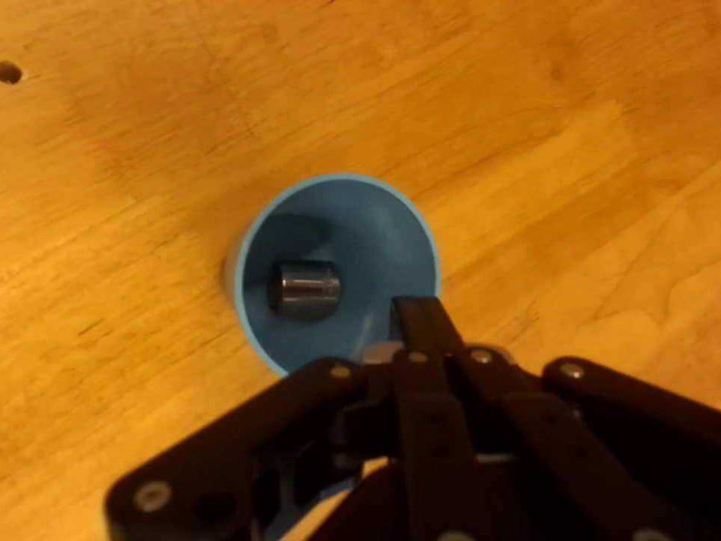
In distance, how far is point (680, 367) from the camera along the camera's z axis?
368 mm

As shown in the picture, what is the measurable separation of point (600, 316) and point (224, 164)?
0.781 ft

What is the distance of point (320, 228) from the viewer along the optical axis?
0.802 ft

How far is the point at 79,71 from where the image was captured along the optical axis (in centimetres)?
22.2

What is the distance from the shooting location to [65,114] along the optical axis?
8.70 inches

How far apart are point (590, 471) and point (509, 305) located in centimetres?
23.5

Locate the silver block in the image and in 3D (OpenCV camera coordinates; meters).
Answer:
(309,289), at (-0.022, 0.008, 0.232)

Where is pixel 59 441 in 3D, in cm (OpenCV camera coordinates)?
(-12.9, 7.3, 22.9)

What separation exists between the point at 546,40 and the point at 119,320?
0.269m

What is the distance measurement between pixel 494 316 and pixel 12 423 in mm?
240

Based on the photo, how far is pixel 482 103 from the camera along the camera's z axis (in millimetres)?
300

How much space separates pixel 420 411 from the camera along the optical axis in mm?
100

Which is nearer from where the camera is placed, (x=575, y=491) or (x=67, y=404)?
(x=575, y=491)

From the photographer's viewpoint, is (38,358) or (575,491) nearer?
(575,491)

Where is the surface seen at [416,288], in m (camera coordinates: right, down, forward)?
(0.021, 0.007, 0.214)

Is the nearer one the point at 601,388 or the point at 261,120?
the point at 601,388

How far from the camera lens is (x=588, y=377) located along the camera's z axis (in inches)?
4.74

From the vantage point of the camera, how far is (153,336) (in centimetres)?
24.1

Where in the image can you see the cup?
(394, 240)
